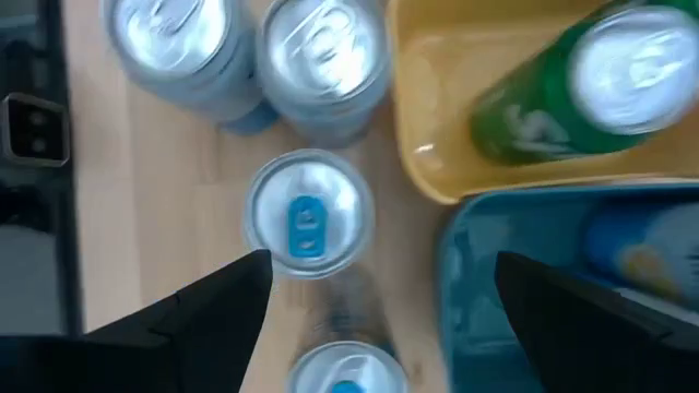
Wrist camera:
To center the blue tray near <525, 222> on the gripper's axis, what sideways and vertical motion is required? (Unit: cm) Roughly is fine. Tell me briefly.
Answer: It's 12 cm to the right and 5 cm down.
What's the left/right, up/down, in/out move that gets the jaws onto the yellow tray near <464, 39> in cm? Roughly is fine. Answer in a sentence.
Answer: It needs 8 cm to the right, 7 cm up and 19 cm forward.
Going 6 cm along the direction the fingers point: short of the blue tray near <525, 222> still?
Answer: yes
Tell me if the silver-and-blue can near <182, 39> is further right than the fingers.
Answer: no
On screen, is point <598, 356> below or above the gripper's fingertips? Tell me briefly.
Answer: Point <598, 356> appears below the gripper's fingertips in the picture.
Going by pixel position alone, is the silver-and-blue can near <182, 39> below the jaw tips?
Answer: No.
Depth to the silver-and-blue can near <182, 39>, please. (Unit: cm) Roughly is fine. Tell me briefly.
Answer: Looks like 14 cm.
